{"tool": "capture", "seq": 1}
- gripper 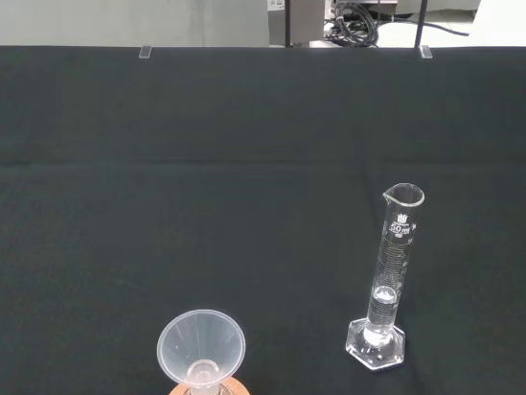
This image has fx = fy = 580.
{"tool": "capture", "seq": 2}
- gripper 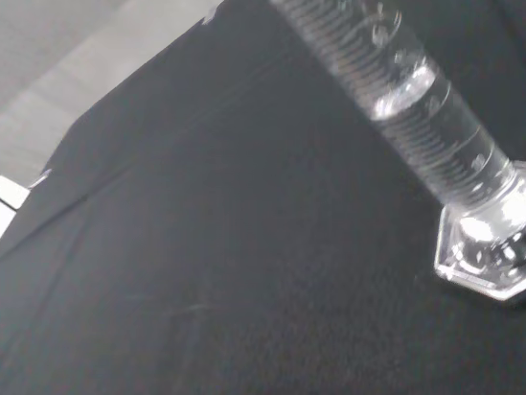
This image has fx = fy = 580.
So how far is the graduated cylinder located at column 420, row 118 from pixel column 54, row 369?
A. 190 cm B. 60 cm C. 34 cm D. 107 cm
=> C
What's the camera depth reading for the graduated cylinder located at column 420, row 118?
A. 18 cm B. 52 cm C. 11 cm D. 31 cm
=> A
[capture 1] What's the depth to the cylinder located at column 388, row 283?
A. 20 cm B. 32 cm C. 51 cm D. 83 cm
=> C
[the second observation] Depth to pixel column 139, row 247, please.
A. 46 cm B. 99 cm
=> A
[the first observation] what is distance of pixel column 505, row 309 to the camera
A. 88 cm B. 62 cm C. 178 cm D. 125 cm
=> B
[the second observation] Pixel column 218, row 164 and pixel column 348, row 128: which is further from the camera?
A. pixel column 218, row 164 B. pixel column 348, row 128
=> A
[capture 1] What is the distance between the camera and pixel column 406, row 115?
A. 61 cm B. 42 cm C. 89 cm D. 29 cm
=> C
